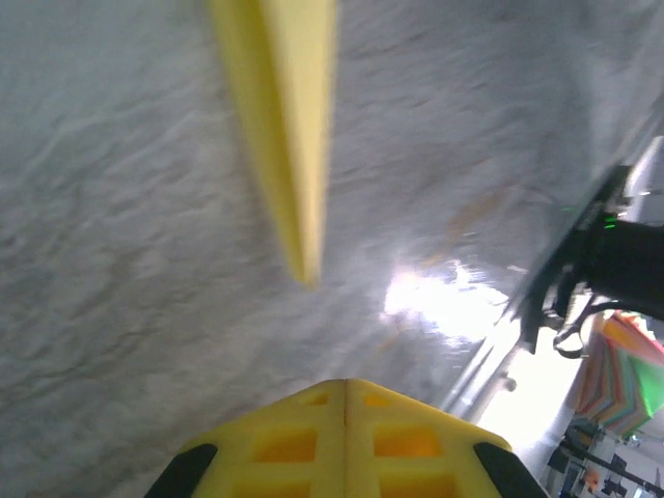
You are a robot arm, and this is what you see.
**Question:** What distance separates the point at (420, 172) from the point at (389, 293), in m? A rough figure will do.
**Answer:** 0.04m

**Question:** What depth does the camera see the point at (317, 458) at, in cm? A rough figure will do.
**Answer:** 6cm

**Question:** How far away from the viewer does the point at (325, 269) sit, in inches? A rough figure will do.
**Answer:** 4in

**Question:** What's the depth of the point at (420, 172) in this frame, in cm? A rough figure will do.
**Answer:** 12cm

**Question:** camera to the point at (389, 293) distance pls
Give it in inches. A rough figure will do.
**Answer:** 5in

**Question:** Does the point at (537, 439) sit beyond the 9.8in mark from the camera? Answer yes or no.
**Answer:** yes

